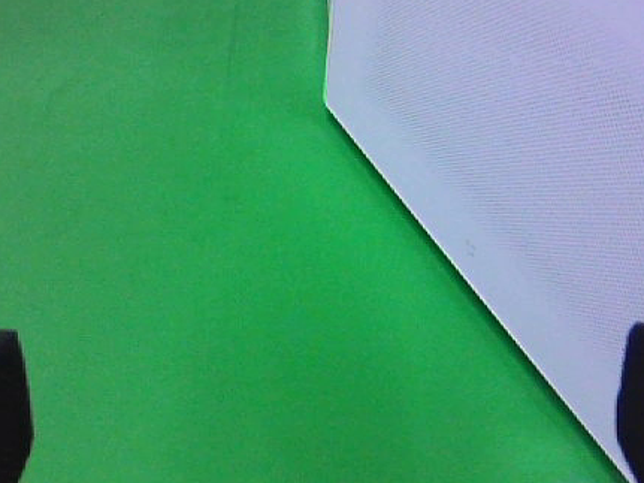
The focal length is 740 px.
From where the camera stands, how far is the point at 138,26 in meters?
0.61

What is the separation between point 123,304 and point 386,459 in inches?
6.91

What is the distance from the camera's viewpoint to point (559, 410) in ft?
1.35

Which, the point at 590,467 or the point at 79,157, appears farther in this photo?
the point at 79,157

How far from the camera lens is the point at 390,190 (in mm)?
506

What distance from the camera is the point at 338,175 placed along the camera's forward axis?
51.3 cm

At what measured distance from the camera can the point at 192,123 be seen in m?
0.54

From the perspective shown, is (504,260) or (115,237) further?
(115,237)

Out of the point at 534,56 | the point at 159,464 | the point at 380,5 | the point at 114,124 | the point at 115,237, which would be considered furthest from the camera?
the point at 114,124

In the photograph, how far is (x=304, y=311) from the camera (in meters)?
0.44

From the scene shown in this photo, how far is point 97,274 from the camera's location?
0.45 m

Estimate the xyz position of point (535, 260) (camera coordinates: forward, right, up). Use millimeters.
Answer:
(379, 109, -10)

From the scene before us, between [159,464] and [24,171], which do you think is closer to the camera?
[159,464]

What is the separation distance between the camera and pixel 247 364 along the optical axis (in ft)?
1.37

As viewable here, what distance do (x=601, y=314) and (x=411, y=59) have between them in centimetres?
17.2

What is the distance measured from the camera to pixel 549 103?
32.6cm

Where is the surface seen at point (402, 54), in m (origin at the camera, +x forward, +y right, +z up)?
(0.422, 0.047, 0.108)

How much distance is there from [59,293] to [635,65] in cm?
33.5

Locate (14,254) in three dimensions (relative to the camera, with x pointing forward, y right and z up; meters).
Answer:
(0.459, -0.189, -0.008)

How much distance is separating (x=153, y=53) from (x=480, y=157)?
0.32 m

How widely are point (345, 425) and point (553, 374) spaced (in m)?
0.12

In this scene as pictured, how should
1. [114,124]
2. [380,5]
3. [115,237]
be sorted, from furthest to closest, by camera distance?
[114,124]
[115,237]
[380,5]

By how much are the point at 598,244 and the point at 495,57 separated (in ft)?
0.33
